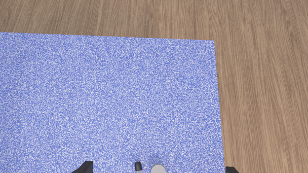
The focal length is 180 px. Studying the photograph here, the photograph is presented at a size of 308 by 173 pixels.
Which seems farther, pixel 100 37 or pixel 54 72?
pixel 100 37

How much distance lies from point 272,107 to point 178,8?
113.3cm

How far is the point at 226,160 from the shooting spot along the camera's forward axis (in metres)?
1.19

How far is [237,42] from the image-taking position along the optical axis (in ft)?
4.94

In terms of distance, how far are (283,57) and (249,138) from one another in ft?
2.46

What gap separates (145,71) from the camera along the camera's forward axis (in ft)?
1.73

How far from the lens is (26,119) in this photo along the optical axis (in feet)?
1.56

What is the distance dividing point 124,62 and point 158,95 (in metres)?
0.15

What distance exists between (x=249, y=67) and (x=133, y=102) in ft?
4.15

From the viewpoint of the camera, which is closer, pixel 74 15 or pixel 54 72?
pixel 54 72

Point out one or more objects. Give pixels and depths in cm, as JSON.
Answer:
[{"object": "cylinder", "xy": [158, 170], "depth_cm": 41.2}, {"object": "plug", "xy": [138, 168], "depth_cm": 42.5}]

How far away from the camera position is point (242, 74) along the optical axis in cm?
140.6

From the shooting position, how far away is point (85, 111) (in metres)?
0.48

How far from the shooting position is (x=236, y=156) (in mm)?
1203

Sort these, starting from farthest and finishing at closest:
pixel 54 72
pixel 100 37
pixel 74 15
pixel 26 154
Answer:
1. pixel 74 15
2. pixel 100 37
3. pixel 54 72
4. pixel 26 154

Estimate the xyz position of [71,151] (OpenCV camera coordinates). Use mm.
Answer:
(-209, 166, 450)

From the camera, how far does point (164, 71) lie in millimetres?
526

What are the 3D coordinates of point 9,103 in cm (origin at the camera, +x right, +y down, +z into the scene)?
(-40.2, 4.7, 49.0)
